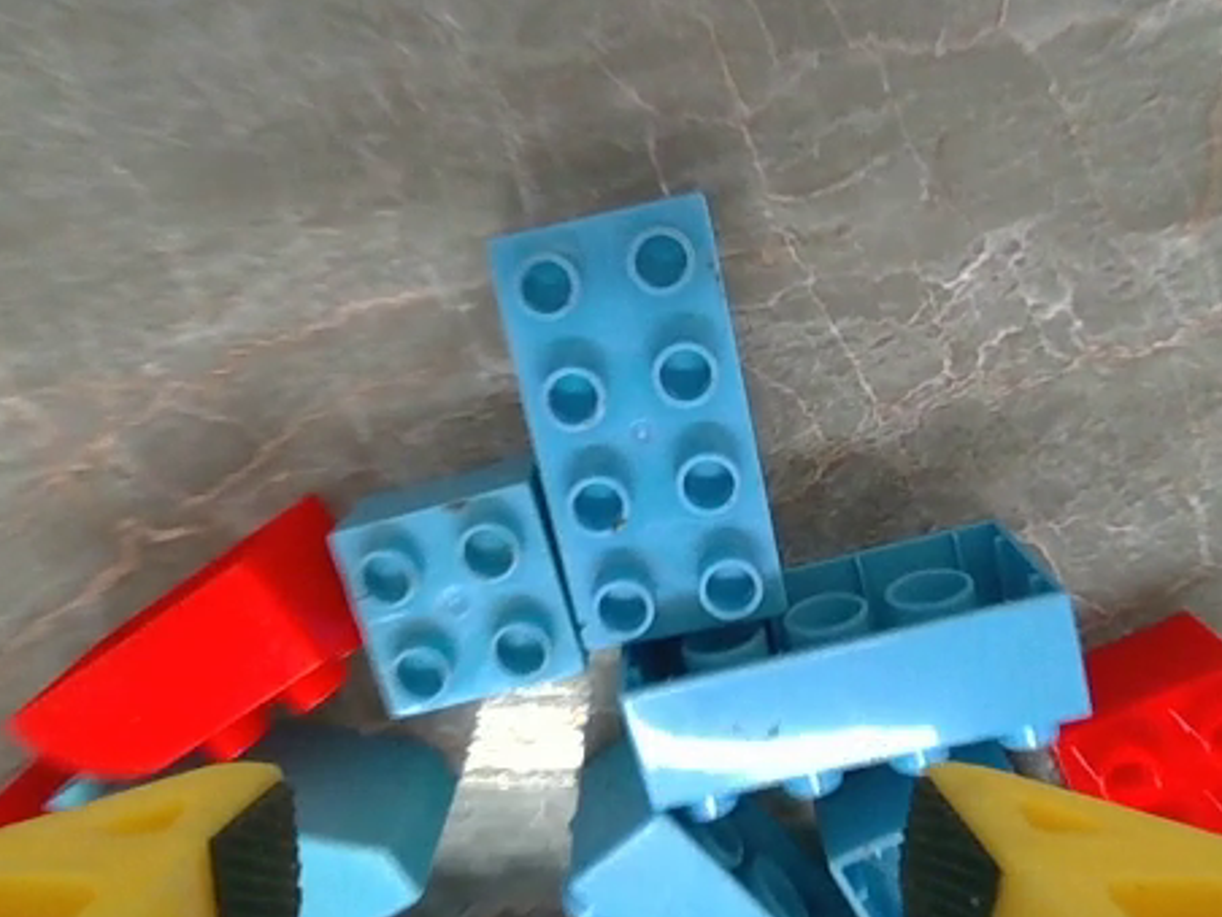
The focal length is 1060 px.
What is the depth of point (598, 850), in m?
0.156
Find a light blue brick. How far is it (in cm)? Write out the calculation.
Position in the image: (917, 650)
Edges: (628, 722), (1071, 620)
Apparent size = √((1071 − 628)² + (722 − 620)²) = 455 px
True size ≈ 6.2 cm
Distance = focal length × true size / apparent size = 1060 × 6.2 / 455 = 14.4 cm
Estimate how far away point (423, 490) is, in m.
0.170
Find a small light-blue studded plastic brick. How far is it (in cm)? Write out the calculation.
Position in the image: (612, 298)
Edges: (594, 218), (686, 630)
Apparent size = √((686 − 594)² + (630 − 218)²) = 422 px
True size ≈ 6.2 cm
Distance = focal length × true size / apparent size = 1060 × 6.2 / 422 = 15.6 cm
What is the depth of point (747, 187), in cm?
16.3
